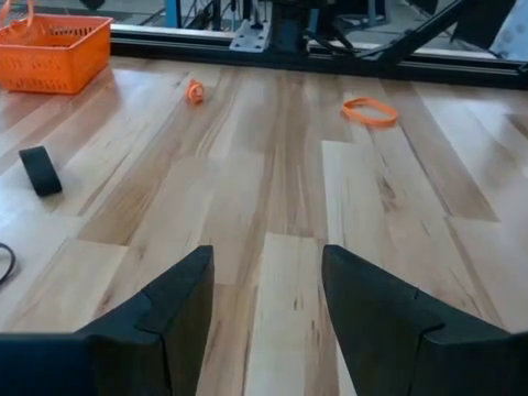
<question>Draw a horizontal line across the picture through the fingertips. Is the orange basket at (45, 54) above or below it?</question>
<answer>above</answer>
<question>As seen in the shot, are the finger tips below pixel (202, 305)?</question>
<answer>no</answer>
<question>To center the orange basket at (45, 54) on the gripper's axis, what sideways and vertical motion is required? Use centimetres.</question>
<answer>left: 22.1 centimetres, up: 7.4 centimetres</answer>
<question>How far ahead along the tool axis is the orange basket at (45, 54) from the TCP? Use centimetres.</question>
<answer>31.5 centimetres</answer>
